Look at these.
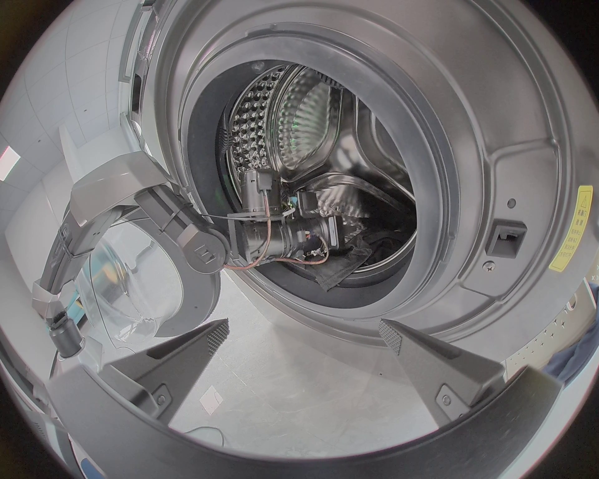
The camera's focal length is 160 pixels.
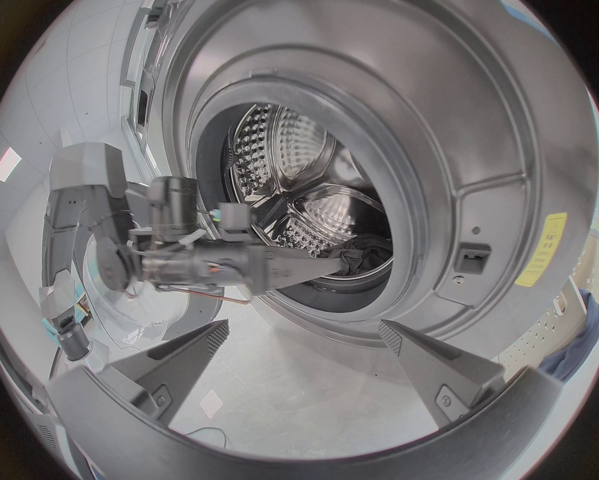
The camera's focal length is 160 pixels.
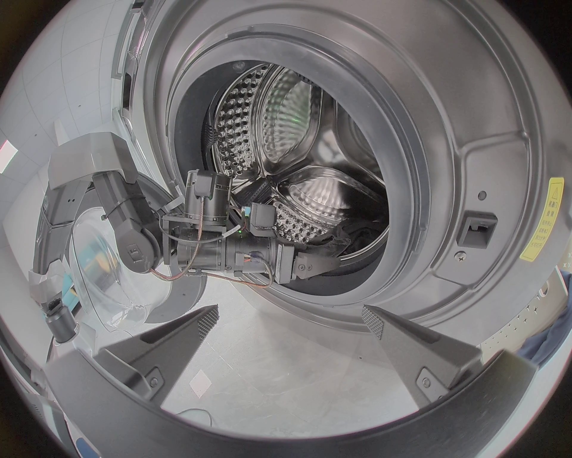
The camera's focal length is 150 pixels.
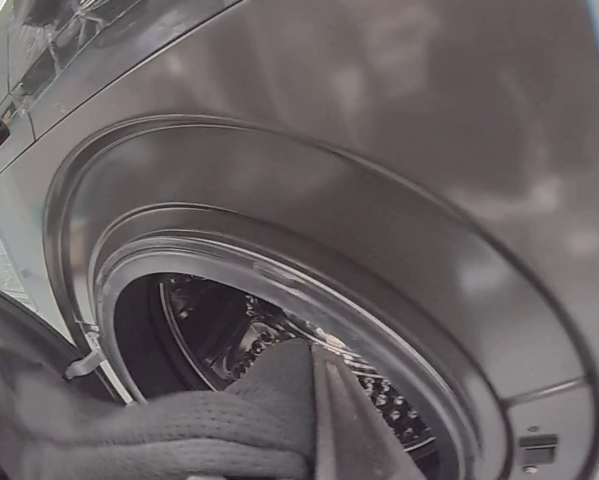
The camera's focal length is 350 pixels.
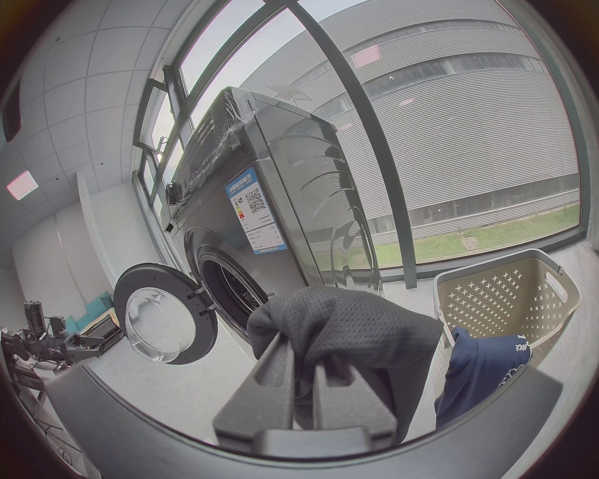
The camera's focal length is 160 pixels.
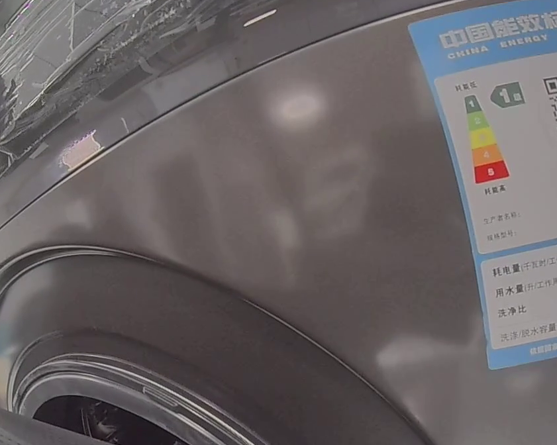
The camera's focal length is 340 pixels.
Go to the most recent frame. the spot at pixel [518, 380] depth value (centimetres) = 9
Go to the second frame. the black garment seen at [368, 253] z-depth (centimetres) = 32
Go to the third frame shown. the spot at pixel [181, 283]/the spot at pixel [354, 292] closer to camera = spot at pixel [354, 292]
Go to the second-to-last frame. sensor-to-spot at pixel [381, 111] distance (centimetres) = 62
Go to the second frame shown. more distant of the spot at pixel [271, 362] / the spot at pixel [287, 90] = spot at pixel [271, 362]
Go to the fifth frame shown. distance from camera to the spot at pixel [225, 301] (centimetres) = 53
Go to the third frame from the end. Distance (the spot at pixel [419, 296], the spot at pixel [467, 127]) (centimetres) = 8
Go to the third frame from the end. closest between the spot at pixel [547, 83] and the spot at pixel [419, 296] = spot at pixel [547, 83]
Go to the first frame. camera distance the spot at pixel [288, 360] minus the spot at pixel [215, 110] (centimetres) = 31
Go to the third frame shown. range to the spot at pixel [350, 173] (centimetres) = 34
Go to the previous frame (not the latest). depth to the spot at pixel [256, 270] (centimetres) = 26
